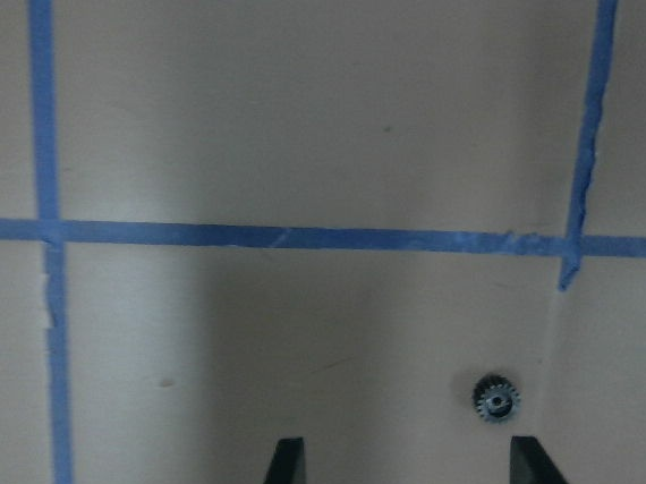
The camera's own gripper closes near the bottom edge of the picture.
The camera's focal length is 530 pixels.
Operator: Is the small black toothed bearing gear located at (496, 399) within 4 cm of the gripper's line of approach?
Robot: nope
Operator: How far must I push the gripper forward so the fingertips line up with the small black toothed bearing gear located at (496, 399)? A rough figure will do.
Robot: 0.10 m
